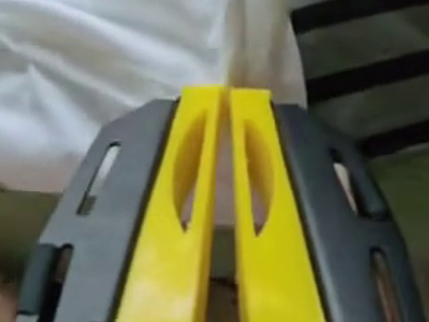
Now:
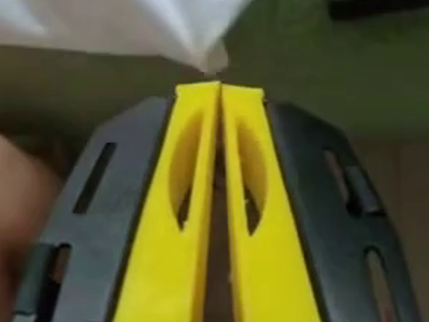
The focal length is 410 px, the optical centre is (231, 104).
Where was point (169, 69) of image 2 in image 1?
hidden
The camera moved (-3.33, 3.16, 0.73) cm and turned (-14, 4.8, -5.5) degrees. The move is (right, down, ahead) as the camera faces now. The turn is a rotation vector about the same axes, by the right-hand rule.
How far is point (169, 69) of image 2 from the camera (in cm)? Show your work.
Match in image 1: hidden, so can't triangulate
Depth ~ 24.4 cm
